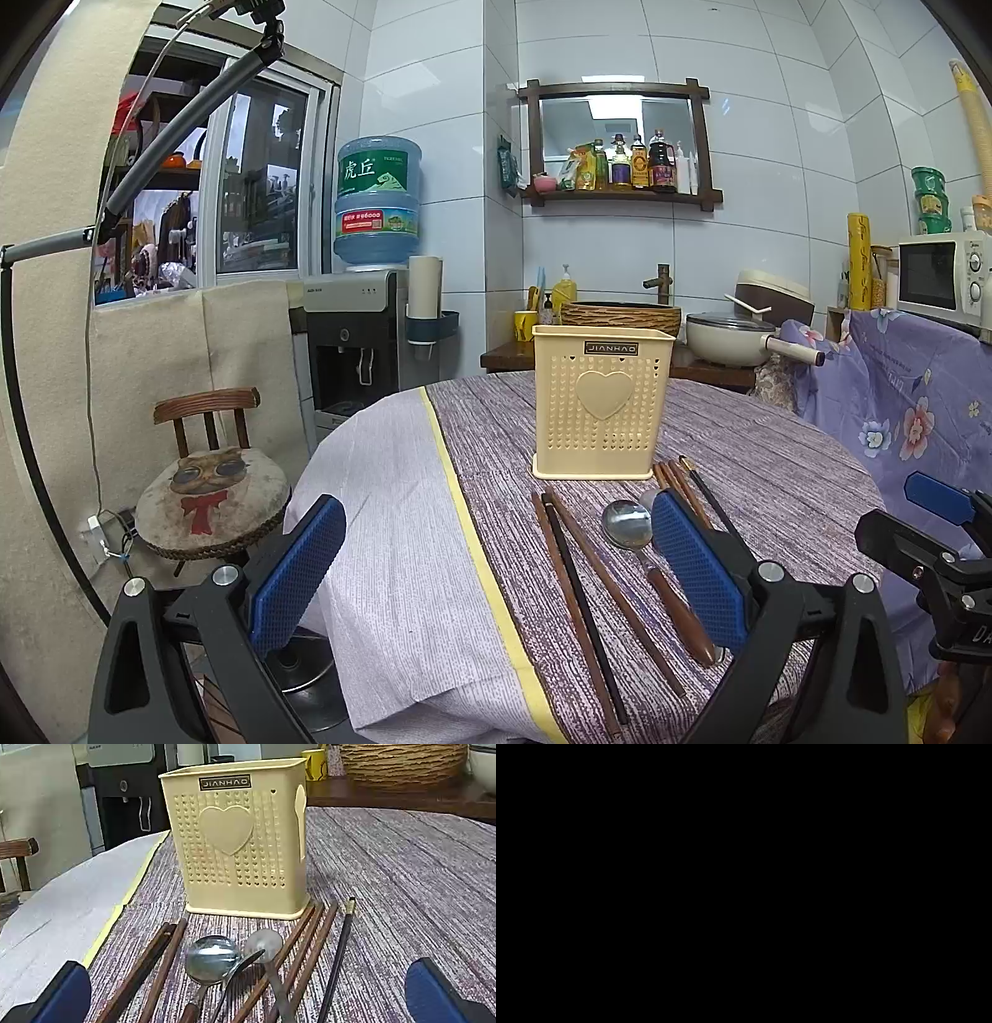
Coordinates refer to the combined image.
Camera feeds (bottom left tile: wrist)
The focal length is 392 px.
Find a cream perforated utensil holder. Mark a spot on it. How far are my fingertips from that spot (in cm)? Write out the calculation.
Where the fingertips would meet: pixel (249, 958), depth ≈ 12.9 cm
Cream perforated utensil holder: pixel (240, 839), depth ≈ 37.6 cm
Ahead = object depth − fingertip depth = 37.6 − 12.9 = 24.7 cm
Right of the fingertips ≈ -0.6 cm
Down from the fingertips ≈ -4.7 cm
Straight-line distance = √(ahead² + right² + down²) = √(24.7² + (-0.6)² + (-4.7)²) = 25.2 cm
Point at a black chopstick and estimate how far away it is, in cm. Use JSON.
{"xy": [334, 981], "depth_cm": 28.0}
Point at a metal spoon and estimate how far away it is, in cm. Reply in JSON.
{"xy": [277, 987], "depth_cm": 27.7}
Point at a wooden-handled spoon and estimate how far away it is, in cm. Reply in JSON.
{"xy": [197, 990], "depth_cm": 28.8}
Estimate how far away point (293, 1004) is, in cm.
25.8
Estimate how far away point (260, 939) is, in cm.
33.1
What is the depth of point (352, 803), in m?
0.963
